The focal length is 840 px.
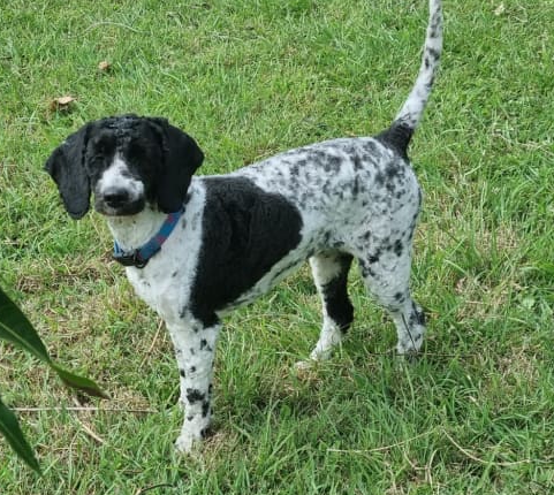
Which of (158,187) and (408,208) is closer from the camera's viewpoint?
(158,187)

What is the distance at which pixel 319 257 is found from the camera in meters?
3.41

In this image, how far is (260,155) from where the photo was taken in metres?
4.70

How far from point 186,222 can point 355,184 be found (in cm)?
64

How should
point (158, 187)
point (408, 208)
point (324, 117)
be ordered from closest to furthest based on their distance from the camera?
point (158, 187)
point (408, 208)
point (324, 117)

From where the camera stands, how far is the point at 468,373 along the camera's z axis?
3.36m

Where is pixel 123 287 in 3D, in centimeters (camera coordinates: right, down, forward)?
(-71, 18, 393)

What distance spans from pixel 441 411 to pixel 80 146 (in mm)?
1645

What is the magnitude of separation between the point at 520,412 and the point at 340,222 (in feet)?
3.24

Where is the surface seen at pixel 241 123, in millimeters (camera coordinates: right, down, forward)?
(-210, -728, 4941)

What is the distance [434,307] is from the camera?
3709mm

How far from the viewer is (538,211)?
4110 millimetres

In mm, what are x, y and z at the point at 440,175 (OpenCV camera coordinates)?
(868, -382, 4437)

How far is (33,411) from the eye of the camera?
3.35m

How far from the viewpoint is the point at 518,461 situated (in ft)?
9.72

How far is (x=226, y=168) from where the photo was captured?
4.56 meters

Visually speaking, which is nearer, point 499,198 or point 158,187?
point 158,187

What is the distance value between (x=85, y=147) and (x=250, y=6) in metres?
3.76

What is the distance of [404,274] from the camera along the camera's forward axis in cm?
327

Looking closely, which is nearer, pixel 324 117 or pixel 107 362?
pixel 107 362

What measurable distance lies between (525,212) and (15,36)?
3821 mm

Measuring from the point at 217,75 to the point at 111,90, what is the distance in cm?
68

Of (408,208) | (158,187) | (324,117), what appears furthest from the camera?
(324,117)
